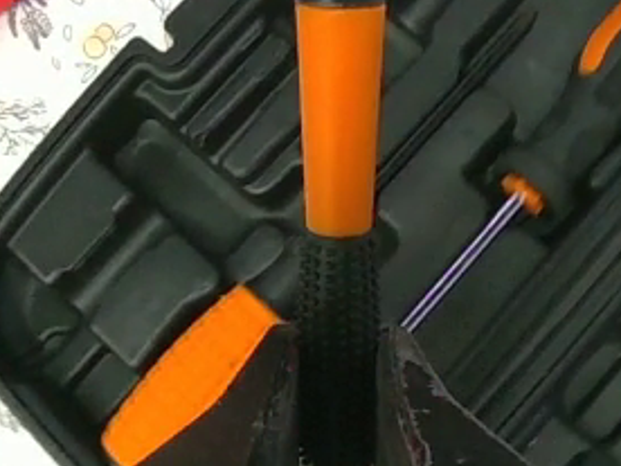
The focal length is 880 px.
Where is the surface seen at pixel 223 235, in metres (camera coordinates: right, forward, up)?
(-0.027, 0.274, -0.001)

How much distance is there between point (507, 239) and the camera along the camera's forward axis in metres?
0.256

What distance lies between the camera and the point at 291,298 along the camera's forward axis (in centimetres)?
25.9

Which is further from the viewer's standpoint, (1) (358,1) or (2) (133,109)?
(2) (133,109)

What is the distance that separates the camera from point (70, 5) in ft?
1.040

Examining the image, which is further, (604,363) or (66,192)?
(66,192)

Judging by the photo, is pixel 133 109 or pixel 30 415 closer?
pixel 30 415

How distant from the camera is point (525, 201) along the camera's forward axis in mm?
258

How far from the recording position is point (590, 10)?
27.7 centimetres

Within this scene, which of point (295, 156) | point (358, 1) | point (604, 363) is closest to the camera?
point (358, 1)

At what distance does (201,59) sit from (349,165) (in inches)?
6.54

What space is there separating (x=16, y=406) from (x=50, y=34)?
13.5 centimetres

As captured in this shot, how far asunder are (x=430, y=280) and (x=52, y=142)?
4.78 inches

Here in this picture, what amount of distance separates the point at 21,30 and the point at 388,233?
15.5 centimetres

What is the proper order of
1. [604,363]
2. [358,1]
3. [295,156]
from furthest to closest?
[295,156]
[604,363]
[358,1]

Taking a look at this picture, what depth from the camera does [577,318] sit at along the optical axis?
248 millimetres

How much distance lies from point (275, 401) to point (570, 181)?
17.2 cm

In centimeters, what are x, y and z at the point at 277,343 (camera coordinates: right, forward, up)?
(-0.5, 13.3, -1.7)

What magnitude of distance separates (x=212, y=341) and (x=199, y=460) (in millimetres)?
165

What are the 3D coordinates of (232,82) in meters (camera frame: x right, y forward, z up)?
(-0.024, 0.279, 0.047)

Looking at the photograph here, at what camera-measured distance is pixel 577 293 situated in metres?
0.246

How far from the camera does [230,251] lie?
271mm

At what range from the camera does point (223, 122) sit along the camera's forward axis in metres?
0.275
